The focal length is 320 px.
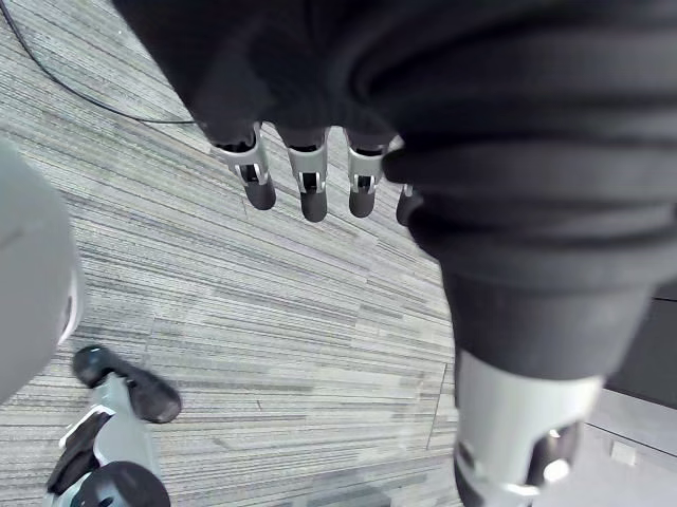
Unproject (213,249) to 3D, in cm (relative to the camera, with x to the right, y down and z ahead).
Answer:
(-26.7, -3.0, 63.8)

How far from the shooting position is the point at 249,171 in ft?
0.484

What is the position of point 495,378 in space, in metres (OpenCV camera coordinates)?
(0.035, 0.026, 0.074)

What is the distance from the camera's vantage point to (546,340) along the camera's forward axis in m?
0.063

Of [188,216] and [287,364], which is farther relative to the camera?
[287,364]

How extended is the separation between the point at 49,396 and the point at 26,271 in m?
0.483

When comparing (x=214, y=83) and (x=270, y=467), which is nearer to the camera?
(x=214, y=83)

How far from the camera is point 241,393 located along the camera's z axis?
0.712 meters

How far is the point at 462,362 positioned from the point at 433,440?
54.40 inches

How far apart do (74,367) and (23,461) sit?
16.6cm

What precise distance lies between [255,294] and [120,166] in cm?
33.8

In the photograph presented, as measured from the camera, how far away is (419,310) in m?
1.093

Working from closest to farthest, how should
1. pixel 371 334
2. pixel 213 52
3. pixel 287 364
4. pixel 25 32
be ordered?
pixel 213 52 → pixel 25 32 → pixel 287 364 → pixel 371 334

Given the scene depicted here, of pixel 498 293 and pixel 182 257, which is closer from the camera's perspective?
pixel 498 293

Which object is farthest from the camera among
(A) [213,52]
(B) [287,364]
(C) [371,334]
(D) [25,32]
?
(C) [371,334]

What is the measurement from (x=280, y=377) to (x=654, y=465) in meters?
1.734

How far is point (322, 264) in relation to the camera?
2.647ft

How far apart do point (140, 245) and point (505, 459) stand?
0.635 m

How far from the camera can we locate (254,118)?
0.082 meters

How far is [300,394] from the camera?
0.814 m

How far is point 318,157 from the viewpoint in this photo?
136mm

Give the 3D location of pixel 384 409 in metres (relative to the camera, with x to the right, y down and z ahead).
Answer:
(0.124, 0.469, 1.034)

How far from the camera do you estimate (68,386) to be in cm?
52.3
